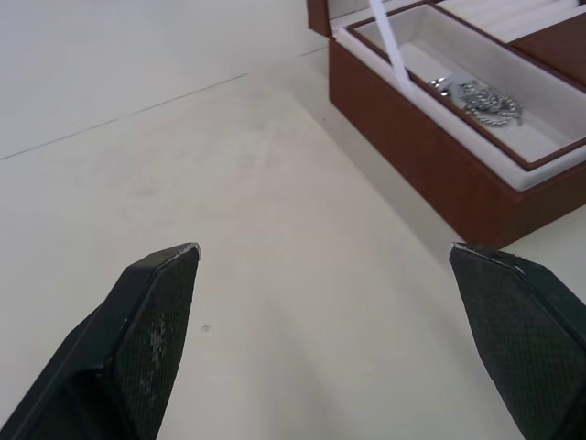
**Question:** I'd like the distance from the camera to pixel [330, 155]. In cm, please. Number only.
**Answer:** 25.1

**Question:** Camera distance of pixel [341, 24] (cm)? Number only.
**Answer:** 25.4

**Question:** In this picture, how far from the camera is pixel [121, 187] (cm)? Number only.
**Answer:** 25.0

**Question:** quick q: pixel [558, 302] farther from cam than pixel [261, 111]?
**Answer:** nope

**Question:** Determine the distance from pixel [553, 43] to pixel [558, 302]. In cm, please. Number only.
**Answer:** 20.8

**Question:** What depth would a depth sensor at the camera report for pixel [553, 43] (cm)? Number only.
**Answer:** 20.4

